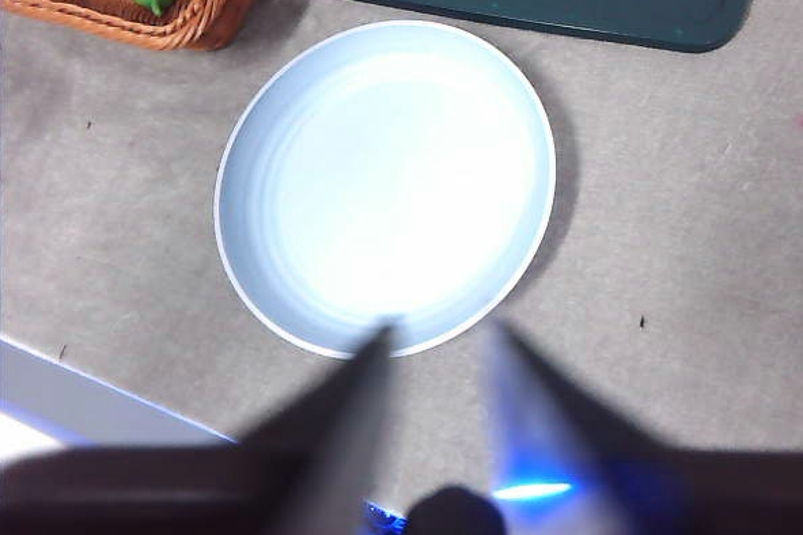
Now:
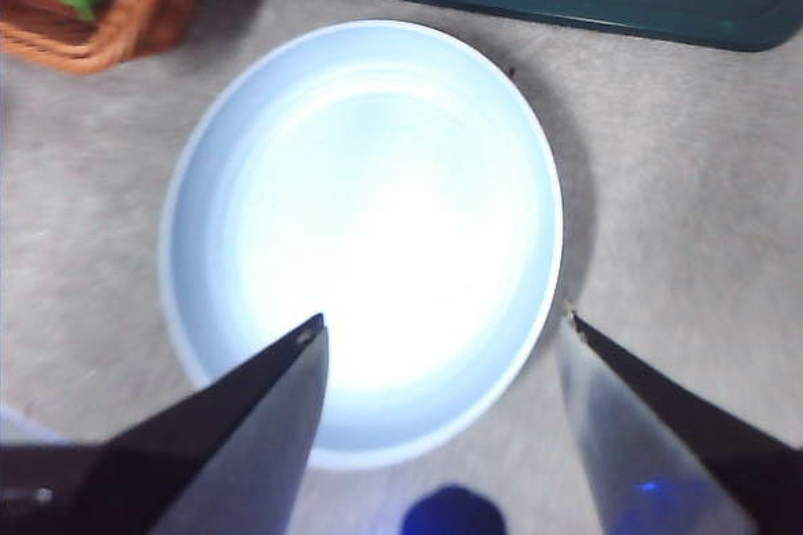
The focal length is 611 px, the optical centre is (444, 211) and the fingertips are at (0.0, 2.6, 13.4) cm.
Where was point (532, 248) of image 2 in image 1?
[528, 196]
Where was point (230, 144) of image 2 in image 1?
[275, 118]
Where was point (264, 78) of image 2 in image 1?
[308, 64]
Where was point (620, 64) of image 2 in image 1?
[597, 61]
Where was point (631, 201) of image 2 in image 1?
[605, 161]
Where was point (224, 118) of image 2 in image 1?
[272, 96]
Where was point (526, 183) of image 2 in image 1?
[524, 149]
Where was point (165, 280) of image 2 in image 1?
[217, 234]
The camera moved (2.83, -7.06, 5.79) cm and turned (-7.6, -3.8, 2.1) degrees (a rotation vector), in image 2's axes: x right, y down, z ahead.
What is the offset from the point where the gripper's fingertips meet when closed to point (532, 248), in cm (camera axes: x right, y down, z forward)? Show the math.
Same point in image 1: (528, 196)
Lens distortion: small
Corrected for the turn = (528, 196) rotated by (7.6, 3.8, -2.1) degrees = (569, 110)
Parallax in y = 110 - 248 = -138 px
Pixels from centre = 110 - 211 = -101 px
Depth = (focal length * move down - pixels from centre * move ahead) / parallax = (611 * (-7.06) - (-101) * 5.79) / (-138) = (-4313.66 - (-584.79)) / (-138) = -3728.87 / (-138) = 27.0 cm
Right of the camera = (x - centre x) * depth / focal length = (532 - 444) * 27.0 / 611 = 3.9 cm
Down from the camera = (y - centre y) * depth / focal length = (248 - 211) * 27.0 / 611 = 1.6 cm
From the fingertips = (right, down, depth) - fingertips = (3.9, 1.6, 27.0) - (0.0, 2.6, 13.4) = (3.9, -1.0, 13.6) cm
Between the fingers? no
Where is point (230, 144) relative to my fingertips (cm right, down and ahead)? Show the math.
Same point in image 1: (275, 118)
Lens distortion: small
Corrected for the turn = (275, 118) rotated by (7.6, 3.8, -2.1) degrees = (309, 41)
Parallax in y = 41 - 144 = -103 px
Pixels from centre = 41 - 211 = -170 px
Depth = (focal length * move down - pixels from centre * move ahead) / parallax = (611 * (-7.06) - (-170) * 5.79) / (-103) = (-4313.66 - (-984.3)) / (-103) = -3329.36 / (-103) = 32.3 cm
Right of the camera = (x - centre x) * depth / focal length = (230 - 444) * 32.3 / 611 = -11.3 cm
Down from the camera = (y - centre y) * depth / focal length = (144 - 211) * 32.3 / 611 = -3.5 cm
From the fingertips = (right, down, depth) - fingertips = (-11.3, -3.5, 32.3) - (0.0, 2.6, 13.4) = (-11.3, -6.1, 18.9) cm
Between the fingers? no
